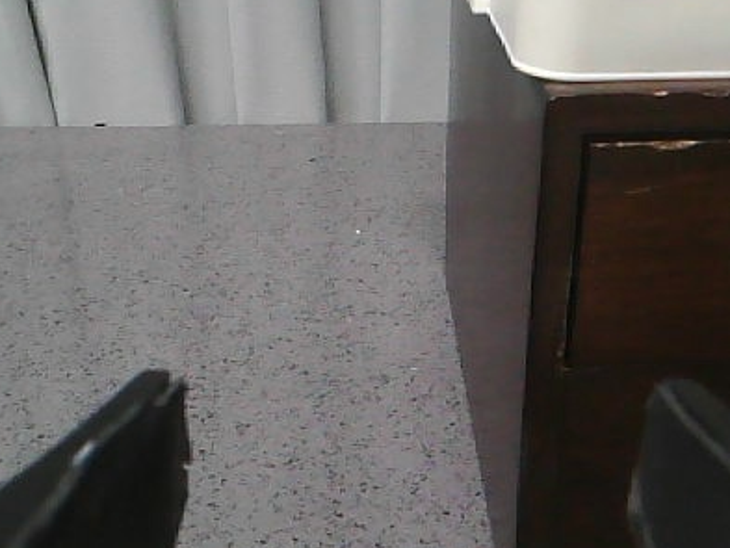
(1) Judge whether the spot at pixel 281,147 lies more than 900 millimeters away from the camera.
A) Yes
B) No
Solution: B)
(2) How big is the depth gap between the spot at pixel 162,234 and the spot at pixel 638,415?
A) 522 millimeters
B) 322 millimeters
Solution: B)
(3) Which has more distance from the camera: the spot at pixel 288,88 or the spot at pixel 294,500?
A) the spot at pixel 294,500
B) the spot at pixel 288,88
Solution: B)
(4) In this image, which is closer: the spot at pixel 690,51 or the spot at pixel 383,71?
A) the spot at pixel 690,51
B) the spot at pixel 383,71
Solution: A)
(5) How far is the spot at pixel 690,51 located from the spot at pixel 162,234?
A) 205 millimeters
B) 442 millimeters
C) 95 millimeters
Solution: B)
